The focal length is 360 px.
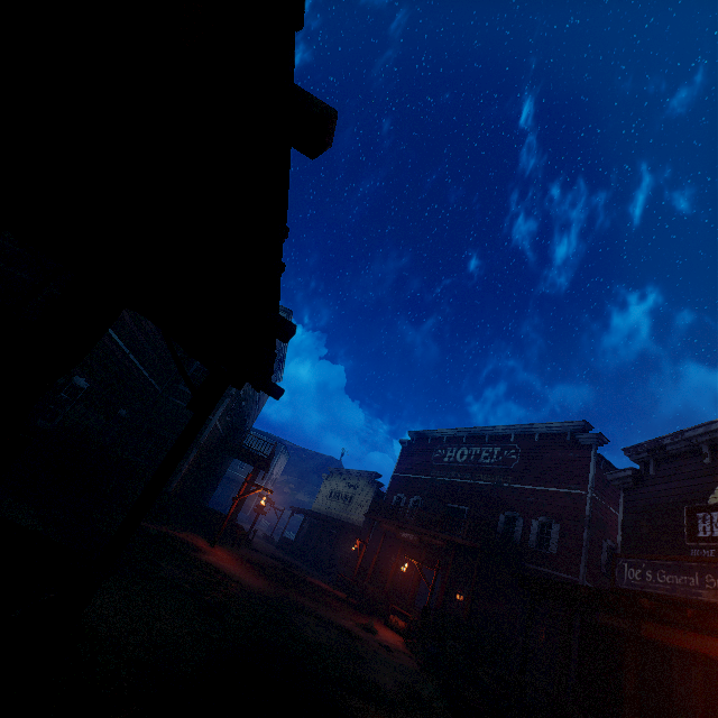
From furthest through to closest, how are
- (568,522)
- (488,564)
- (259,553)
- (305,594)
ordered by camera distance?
(259,553), (488,564), (568,522), (305,594)

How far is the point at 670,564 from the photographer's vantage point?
7.79 metres

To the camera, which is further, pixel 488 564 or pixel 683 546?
pixel 488 564

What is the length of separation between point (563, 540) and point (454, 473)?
8540 millimetres

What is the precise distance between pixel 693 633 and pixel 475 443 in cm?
1880

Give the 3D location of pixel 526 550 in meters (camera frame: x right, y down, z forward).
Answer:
(8.68, 9.90, 18.58)

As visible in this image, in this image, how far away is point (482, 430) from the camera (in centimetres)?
2528

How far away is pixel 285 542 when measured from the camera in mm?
34500

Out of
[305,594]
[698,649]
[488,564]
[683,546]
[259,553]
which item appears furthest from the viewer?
[259,553]

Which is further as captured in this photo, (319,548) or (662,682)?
(319,548)

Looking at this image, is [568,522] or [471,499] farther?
[471,499]

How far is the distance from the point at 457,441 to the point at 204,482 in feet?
59.4

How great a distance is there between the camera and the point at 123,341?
12805 millimetres

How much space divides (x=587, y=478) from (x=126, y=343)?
21.8 m

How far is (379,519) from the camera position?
23.7 meters

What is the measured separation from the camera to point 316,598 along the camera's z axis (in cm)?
1538

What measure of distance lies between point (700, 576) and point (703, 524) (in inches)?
135

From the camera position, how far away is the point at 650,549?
10.8 meters

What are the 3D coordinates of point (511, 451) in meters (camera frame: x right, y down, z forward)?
(9.65, 5.87, 22.78)

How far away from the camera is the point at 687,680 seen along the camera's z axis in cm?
1895

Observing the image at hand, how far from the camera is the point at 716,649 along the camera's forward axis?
6375 millimetres

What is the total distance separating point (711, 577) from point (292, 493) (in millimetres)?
74807

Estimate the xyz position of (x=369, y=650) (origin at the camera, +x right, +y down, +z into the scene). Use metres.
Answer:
(0.32, 8.64, 10.66)
